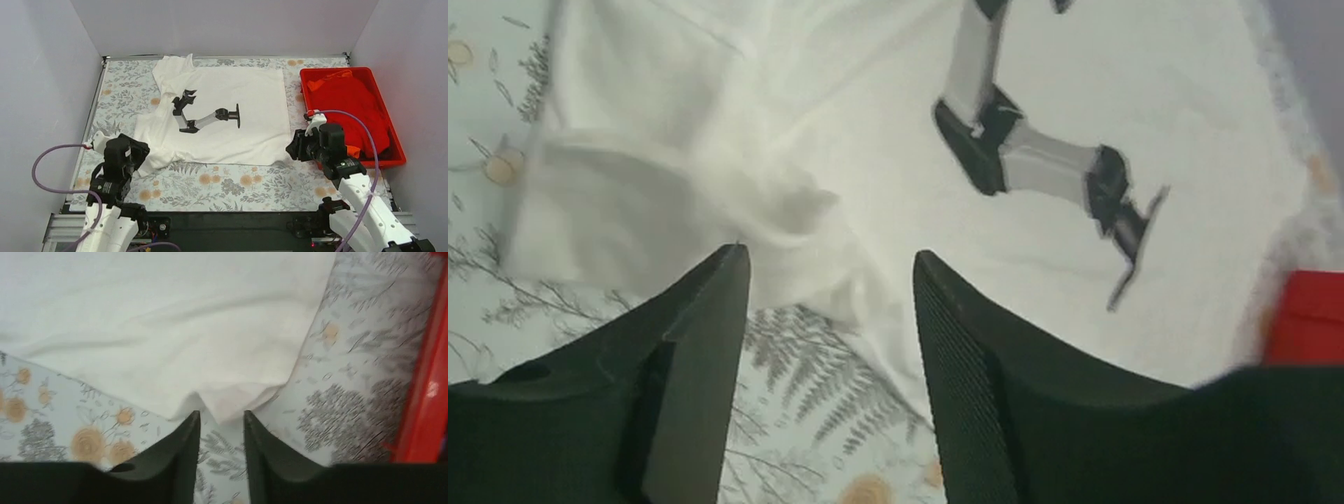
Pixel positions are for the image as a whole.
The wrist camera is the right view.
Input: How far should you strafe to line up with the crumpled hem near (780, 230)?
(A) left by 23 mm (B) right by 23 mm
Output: A
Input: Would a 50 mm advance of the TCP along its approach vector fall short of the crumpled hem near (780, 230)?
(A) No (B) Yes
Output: B
